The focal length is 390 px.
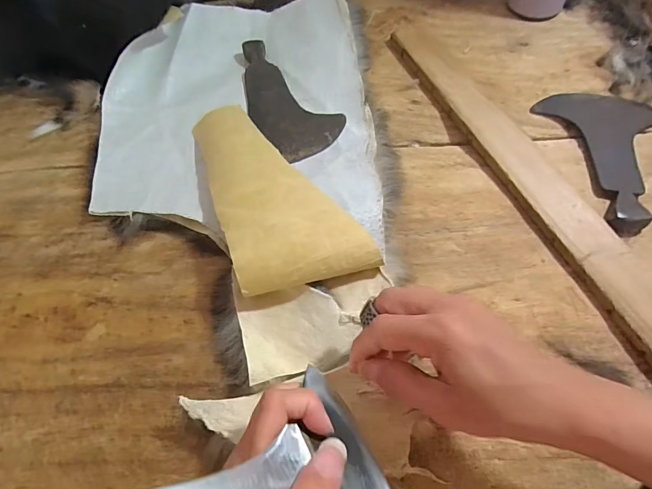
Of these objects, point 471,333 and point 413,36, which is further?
point 413,36

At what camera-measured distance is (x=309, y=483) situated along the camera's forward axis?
0.566 ft

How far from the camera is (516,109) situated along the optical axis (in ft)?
1.31

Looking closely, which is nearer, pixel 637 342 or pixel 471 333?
pixel 471 333

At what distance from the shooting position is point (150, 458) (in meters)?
0.27

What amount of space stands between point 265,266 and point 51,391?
7.45 inches

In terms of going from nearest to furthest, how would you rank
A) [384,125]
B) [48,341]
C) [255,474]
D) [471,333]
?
[255,474] → [471,333] → [48,341] → [384,125]

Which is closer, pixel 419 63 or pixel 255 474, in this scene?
pixel 255 474

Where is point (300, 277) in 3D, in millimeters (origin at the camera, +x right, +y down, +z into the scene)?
(-19, 25, 292)

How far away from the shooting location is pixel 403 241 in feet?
1.12

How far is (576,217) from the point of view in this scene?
0.33 m

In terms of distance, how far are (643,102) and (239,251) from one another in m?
0.42

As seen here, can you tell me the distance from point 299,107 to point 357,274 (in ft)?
0.67

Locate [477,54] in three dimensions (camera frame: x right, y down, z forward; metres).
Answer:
(0.171, -0.214, 0.438)

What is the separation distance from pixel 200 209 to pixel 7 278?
0.586 feet

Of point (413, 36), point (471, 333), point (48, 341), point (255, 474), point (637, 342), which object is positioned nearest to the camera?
point (255, 474)

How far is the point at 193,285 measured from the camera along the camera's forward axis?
32.9cm

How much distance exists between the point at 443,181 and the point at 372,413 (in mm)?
217

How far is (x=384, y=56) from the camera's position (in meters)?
0.45

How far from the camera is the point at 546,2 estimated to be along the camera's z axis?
450 millimetres

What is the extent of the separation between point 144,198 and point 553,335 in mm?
362

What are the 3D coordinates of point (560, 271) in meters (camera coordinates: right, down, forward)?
(0.192, 0.022, 0.317)

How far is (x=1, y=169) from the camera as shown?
15.87 inches
